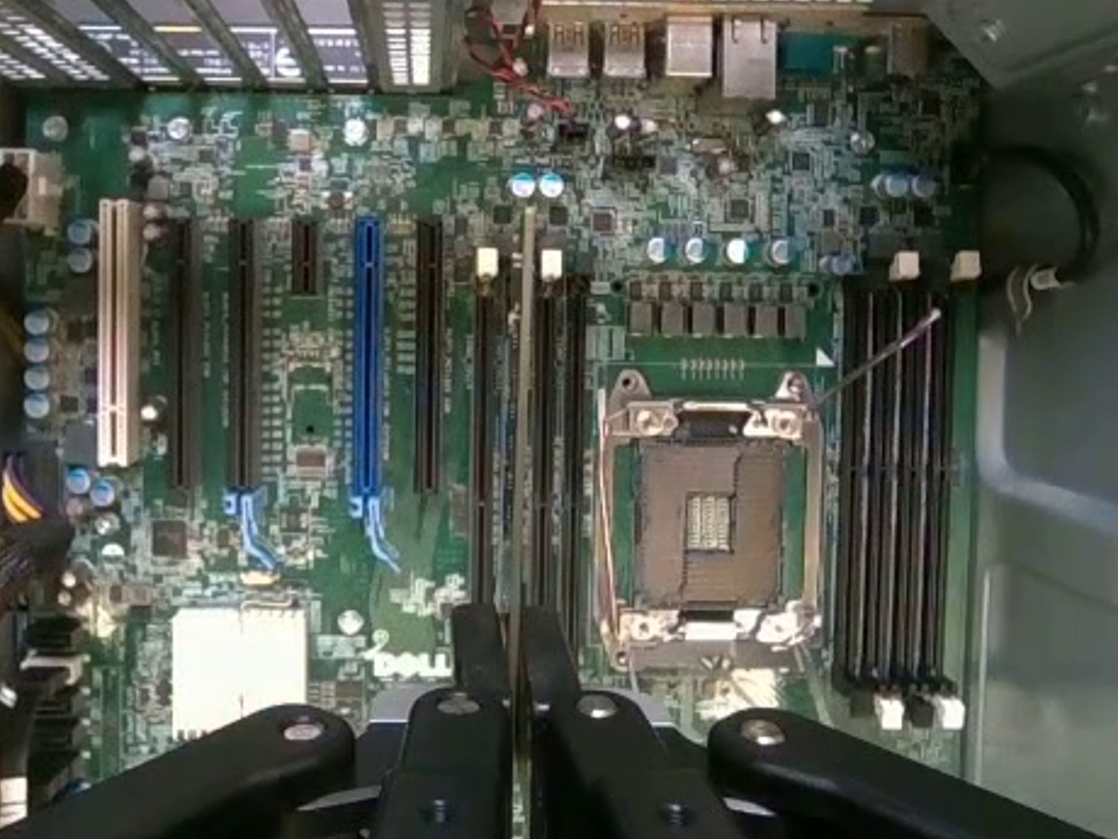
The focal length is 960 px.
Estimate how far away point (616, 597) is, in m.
0.323
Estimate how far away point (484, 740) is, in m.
0.099
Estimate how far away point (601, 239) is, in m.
0.322
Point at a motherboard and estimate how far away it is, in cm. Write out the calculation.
Position in the image: (611, 353)
Edge pixels: (25, 408), (970, 400)
Span in pixels = √((970 - 25)² + (408 - 400)²) = 945 px
True span ≈ 31.7 cm
Depth = focal length · true span / span in pixels = 960 · 31.7 / 945 = 32.2 cm
